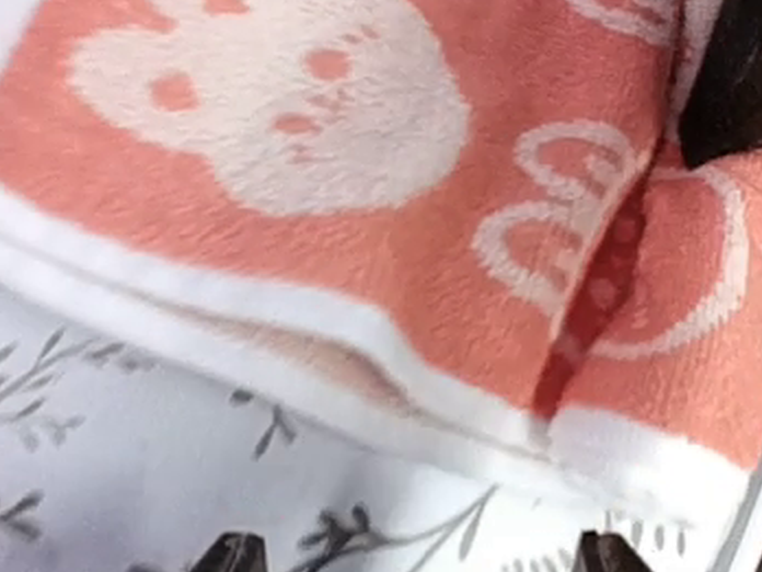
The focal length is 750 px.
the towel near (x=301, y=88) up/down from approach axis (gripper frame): 4.7 cm up
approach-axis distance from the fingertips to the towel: 6.2 cm
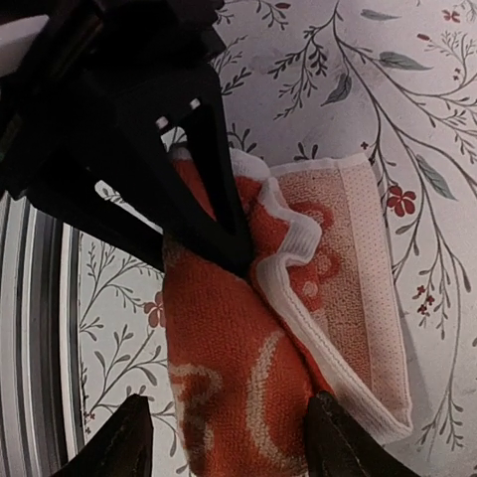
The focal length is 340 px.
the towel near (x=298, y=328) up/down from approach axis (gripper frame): 1.3 cm up
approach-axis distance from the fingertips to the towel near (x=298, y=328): 2.3 cm
